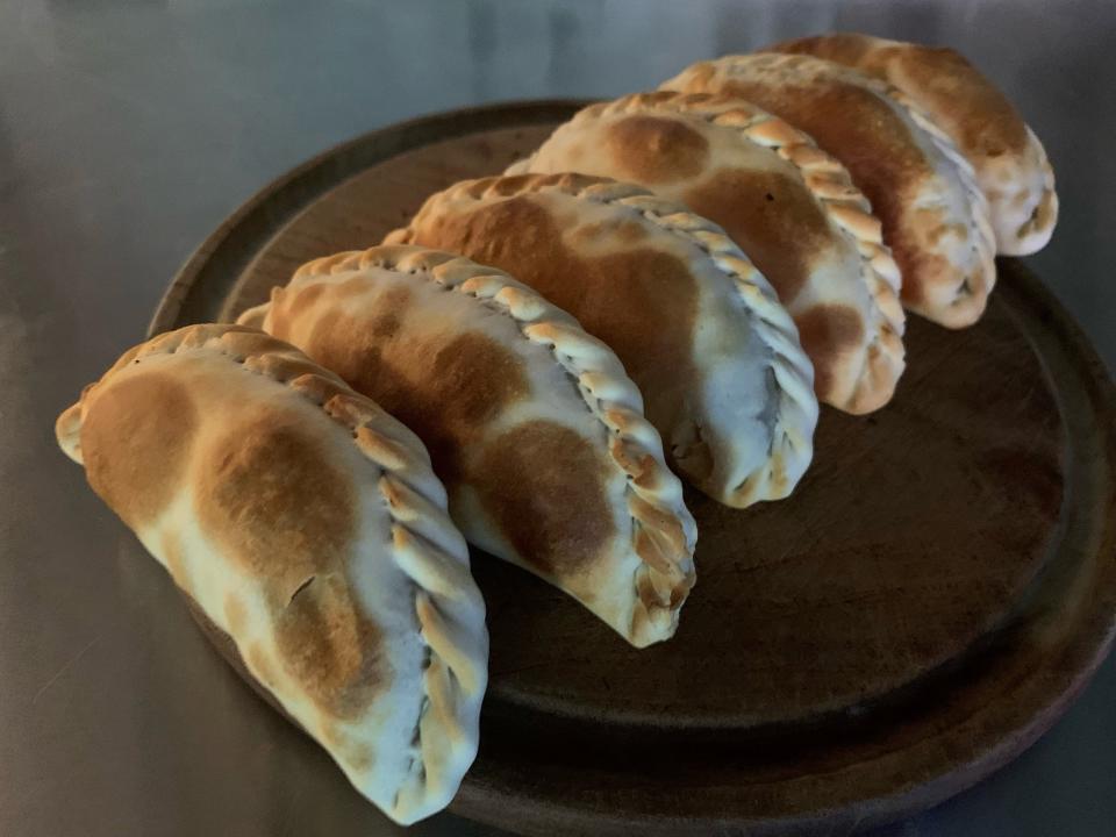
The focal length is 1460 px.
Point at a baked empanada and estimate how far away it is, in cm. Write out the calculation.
Pixel: (300, 545)
Endpoints: (147, 343), (467, 765)
Size in pixels = √((467 - 147)² + (765 - 343)²) = 530 px
Actual size ≈ 11.0 cm
Distance = focal length × actual size / size in pixels = 1460 × 11.0 / 530 = 30.3 cm
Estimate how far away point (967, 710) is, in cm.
34.9
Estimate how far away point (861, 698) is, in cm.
35.0
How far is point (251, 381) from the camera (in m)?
0.321
